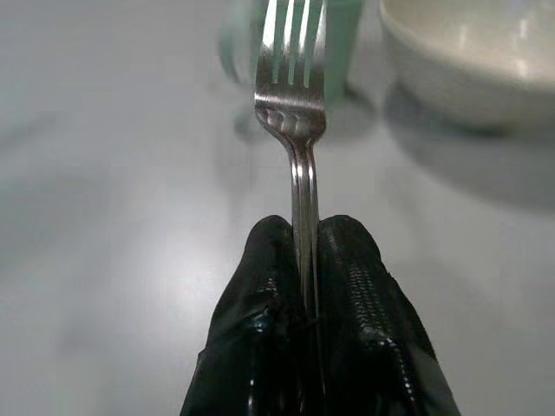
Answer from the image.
Can you tell how much farther the camera is from point (405, 104) than from the fork @ (294, 130) (centimeters)? The gap is 15.6 centimetres.
How far away from the viewer does point (349, 328) sit (centimeters)? Around 6.0 centimetres.
Between point (385, 199) and point (140, 342), what's closest to the camera? The closer one is point (140, 342).
What's the spatial distance between the fork @ (294, 130) and point (385, 199) (centimeters)? It comes to 10.8 centimetres.
Find the distance between point (420, 274) and the camera. (in centimeters) The camera is 17.3 centimetres from point (420, 274).
Ranking point (60, 282) and point (526, 217) by distance from the camera, which comes out farther? Point (526, 217) is deeper.
Could you work out the distance between point (420, 274) and point (60, 282) (centimeters)? Roughly 17.2 centimetres in a straight line.
